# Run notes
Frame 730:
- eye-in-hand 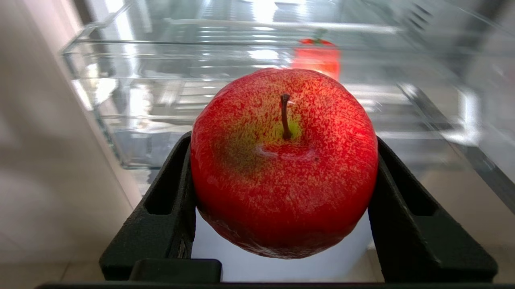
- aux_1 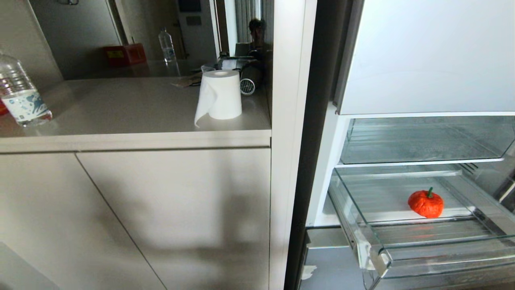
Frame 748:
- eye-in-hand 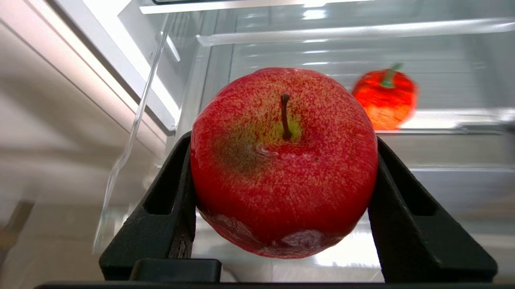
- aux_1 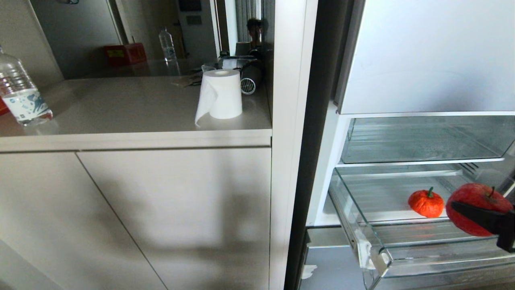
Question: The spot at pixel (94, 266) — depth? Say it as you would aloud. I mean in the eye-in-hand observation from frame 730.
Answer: Forty inches

